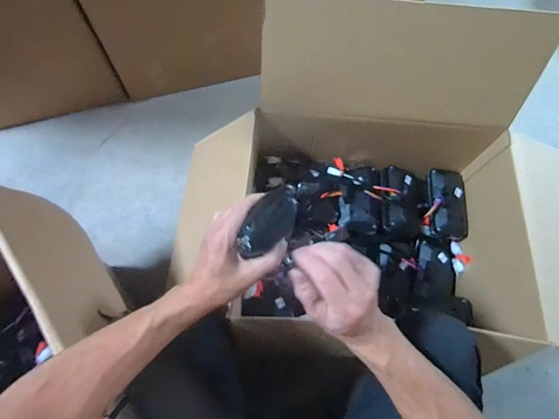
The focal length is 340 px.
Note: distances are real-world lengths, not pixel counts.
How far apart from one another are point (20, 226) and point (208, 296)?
0.35 meters

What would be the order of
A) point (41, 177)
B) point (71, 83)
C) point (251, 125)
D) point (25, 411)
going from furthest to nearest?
point (71, 83) → point (41, 177) → point (251, 125) → point (25, 411)

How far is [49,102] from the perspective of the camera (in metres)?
1.67

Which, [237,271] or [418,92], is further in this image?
[418,92]

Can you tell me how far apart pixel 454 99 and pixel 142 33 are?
0.83m

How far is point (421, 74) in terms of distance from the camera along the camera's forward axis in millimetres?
695

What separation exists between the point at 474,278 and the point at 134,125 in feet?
3.57

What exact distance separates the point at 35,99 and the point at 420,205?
5.779ft

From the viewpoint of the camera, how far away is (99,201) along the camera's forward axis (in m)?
1.08

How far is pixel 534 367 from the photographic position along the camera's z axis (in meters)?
0.88

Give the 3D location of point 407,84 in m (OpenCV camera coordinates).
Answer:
(0.267, -0.260, 0.715)

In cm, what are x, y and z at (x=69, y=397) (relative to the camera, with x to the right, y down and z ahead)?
(-21.1, 18.9, 34.2)

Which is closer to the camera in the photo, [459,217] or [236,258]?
[236,258]

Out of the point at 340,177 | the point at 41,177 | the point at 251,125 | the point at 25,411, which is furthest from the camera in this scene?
the point at 41,177

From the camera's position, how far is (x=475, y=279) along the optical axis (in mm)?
764

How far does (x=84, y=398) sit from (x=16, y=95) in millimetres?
1718

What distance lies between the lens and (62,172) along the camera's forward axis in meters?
1.11

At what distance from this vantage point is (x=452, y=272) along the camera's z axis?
83.7 cm

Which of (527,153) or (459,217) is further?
(459,217)

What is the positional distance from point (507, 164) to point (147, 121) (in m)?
1.03

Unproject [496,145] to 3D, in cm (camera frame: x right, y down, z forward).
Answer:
(45.9, -13.6, 72.2)

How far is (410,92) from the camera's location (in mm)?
725

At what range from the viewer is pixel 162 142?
1.12 m
